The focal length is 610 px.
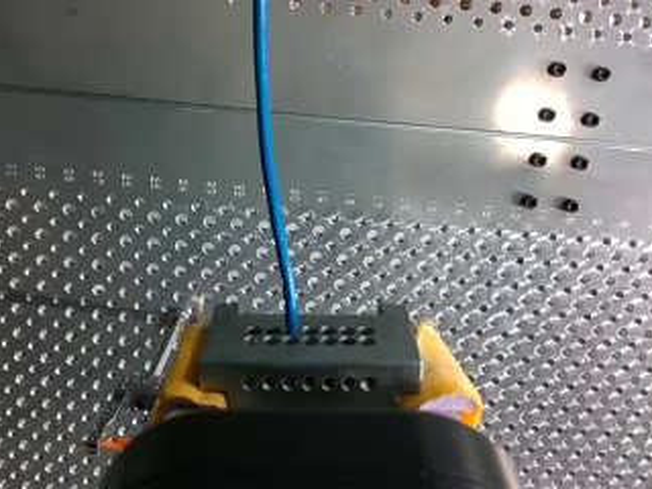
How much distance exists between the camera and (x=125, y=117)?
41.9 cm

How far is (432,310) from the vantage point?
47.0cm

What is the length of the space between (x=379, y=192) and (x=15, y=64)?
0.262 metres

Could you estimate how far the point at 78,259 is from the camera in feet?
1.462

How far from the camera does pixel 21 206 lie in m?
0.432

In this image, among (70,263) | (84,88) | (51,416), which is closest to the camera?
(84,88)

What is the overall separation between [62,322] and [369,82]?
28.8cm

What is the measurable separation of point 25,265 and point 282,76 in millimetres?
233

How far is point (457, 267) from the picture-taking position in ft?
1.512

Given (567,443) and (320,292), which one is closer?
(320,292)

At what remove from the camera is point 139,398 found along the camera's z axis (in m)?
0.347

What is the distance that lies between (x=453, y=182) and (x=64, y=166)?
27.5cm

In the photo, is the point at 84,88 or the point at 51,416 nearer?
the point at 84,88

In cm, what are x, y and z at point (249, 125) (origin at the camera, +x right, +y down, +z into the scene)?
(-5.3, -8.2, 42.4)

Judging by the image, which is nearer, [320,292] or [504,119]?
[504,119]

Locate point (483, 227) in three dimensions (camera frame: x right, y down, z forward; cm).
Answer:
(11.5, -1.2, 45.3)

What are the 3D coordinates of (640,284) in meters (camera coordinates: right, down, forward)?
(0.235, 0.030, 0.471)

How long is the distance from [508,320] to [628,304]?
9.1cm

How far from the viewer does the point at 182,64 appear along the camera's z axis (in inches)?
16.16

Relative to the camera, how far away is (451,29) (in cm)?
41.3

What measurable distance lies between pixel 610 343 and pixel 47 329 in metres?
0.433

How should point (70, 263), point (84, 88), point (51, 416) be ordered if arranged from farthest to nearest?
point (51, 416), point (70, 263), point (84, 88)

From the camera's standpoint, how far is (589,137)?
17.25 inches
